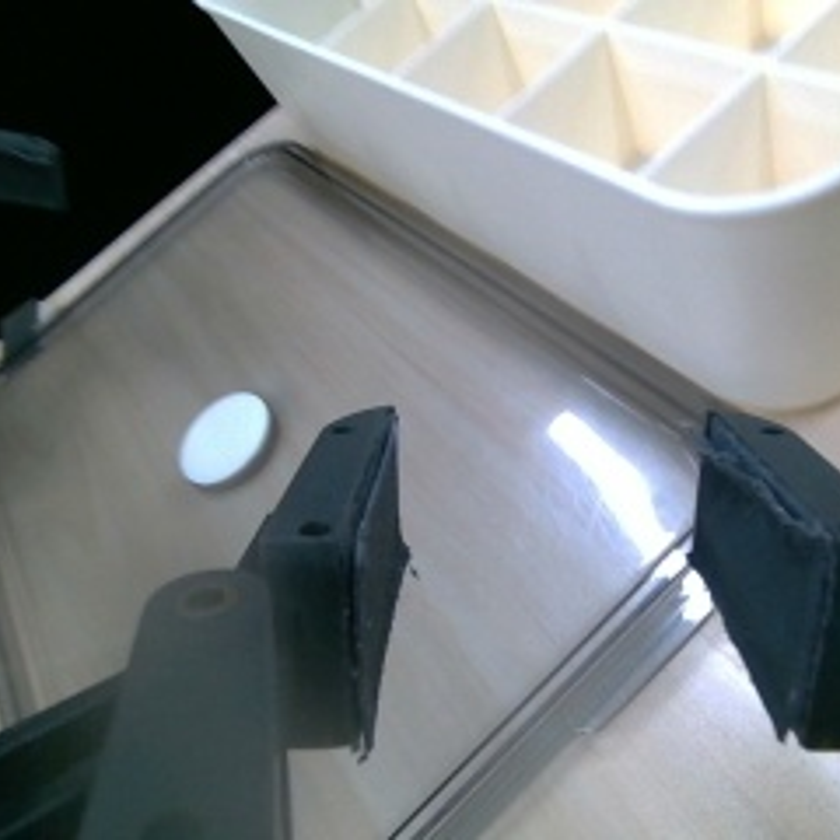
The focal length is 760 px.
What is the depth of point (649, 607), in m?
0.172
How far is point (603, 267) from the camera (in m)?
0.182
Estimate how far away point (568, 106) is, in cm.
22.6
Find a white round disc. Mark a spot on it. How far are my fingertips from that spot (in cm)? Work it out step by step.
Where the fingertips would meet: pixel (541, 461), depth ≈ 11.2 cm
White round disc: pixel (229, 435), depth ≈ 25.7 cm
Ahead = object depth - fingertip depth = 25.7 - 11.2 = 14.5 cm
Right of the fingertips ≈ -9.4 cm
Down from the fingertips ≈ 0.0 cm
Distance = sqrt(ahead^2 + right^2 + down^2) = sqrt(14.5^2 + (-9.4)^2 + 0.0^2) = 17.3 cm
